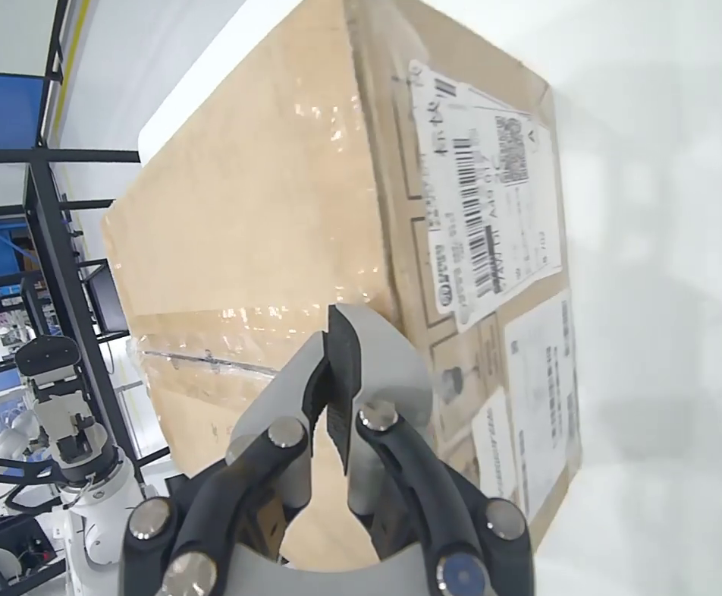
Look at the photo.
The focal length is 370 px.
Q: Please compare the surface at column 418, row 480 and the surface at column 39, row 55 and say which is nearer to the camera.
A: The surface at column 418, row 480 is closest.
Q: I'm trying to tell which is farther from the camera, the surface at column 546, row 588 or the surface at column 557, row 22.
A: The surface at column 546, row 588 lies farther out.
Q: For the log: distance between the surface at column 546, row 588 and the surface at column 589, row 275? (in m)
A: approx 0.239 meters
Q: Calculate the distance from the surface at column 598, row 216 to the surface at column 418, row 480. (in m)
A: Straight line: 0.198 meters.
